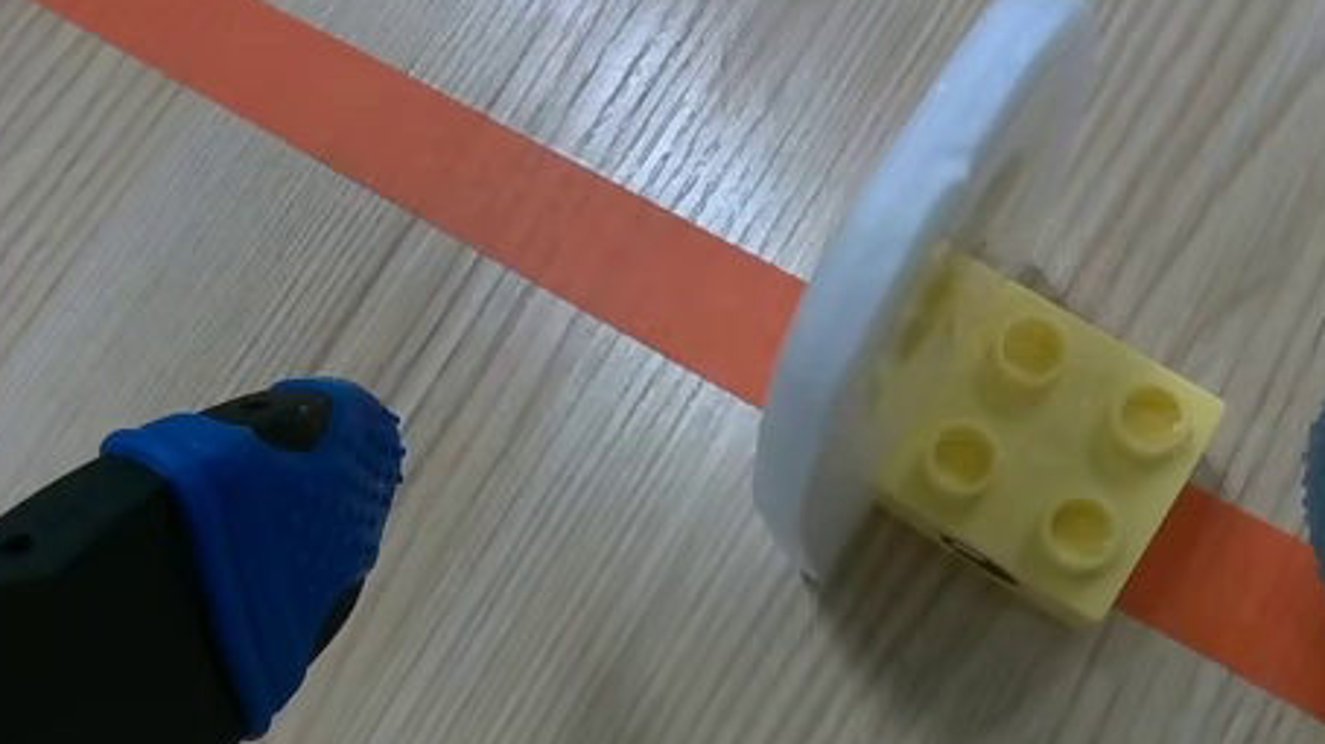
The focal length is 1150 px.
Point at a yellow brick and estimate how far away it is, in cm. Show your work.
Location: (1040, 447)
Endpoints: (957, 553), (1090, 323)
Size in the image = sqrt((1090 - 957)^2 + (553 - 323)^2) = 266 px
Actual size: about 3.4 cm
Distance from the camera = focal length * actual size / size in the image = 1150 * 3.4 / 266 = 14.7 cm
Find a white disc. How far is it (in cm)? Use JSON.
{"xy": [996, 124], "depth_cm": 9.3}
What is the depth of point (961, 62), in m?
0.095
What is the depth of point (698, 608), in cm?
16.6
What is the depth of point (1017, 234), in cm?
17.3
